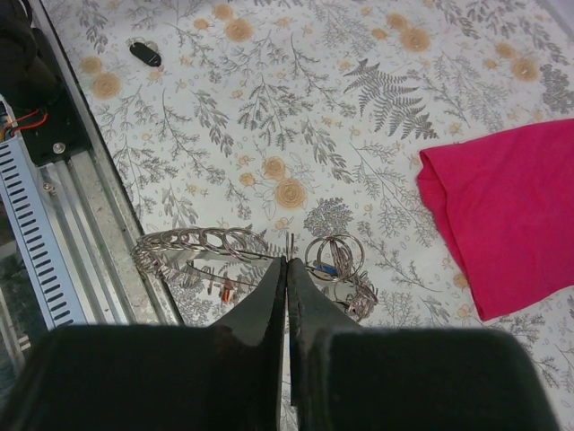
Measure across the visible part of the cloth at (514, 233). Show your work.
Real span: about 22.3 cm
Edges: (492, 136), (531, 303)
Span in pixels = sqrt((531 - 492)^2 + (303 - 136)^2) = 171 px
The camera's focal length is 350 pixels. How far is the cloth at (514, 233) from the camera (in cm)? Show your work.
Depth = focal length * real span / span in pixels = 350 * 22.3 / 171 = 45.6 cm
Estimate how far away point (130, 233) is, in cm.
42.2
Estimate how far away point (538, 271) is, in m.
0.426
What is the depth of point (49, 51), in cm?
47.0
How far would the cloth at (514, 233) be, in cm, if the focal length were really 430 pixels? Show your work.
Depth = focal length * real span / span in pixels = 430 * 22.3 / 171 = 56.1 cm
